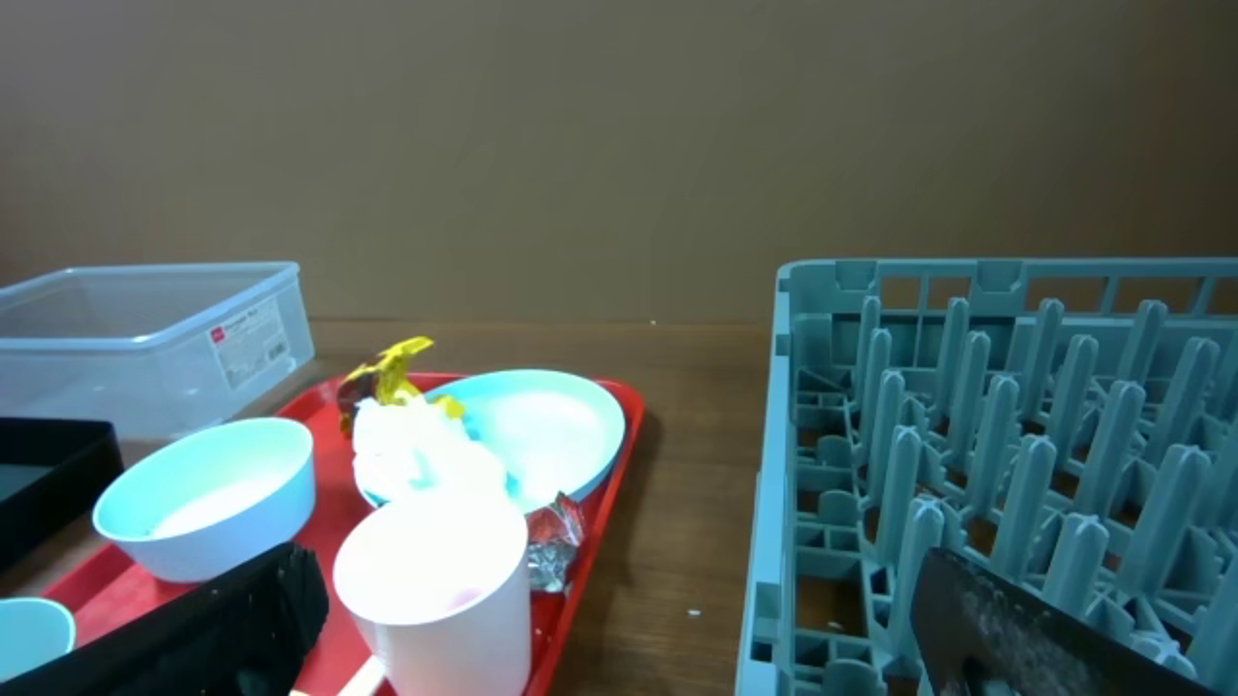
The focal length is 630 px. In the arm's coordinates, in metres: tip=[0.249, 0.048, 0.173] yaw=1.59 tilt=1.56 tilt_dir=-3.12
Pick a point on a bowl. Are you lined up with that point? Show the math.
Bowl: pixel (213, 501)
Where the gripper would land if lowered straight down: below the image
Gap right in the image ≈ -0.283 m
Gap up in the image ≈ 0.258 m
Image right, in the arm's axes = (cos(yaw), sin(yaw)) = (cos(1.59), sin(1.59)) = (-0.019, 1.000)
Image up, in the arm's axes = (-sin(yaw), cos(yaw)) = (-1.000, -0.019)
Move = gap right × image right + gap up × image up = -0.283 × (-0.019, 1.000) + 0.258 × (-1.000, -0.019) = (-0.253, -0.288) m
Target = tip + move = (0.249, 0.048) + (-0.253, -0.288) = (-0.004, -0.240) m
Distance to move = √((-0.253)² + (-0.288)²) = 0.383 m
Lined up (within 0.02 m)? 0.383 ≥ 0.02, so no
